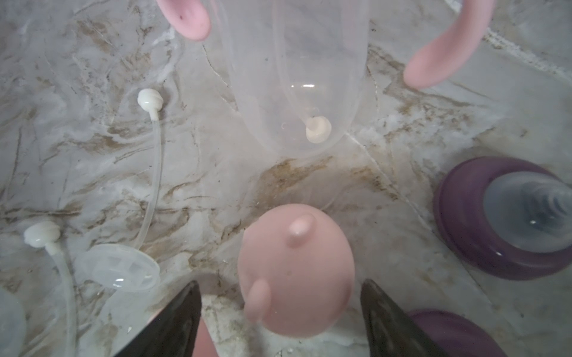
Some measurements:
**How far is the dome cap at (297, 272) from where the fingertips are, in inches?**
0.6 in

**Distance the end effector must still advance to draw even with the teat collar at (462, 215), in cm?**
3.2 cm

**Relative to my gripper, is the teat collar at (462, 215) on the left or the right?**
Right

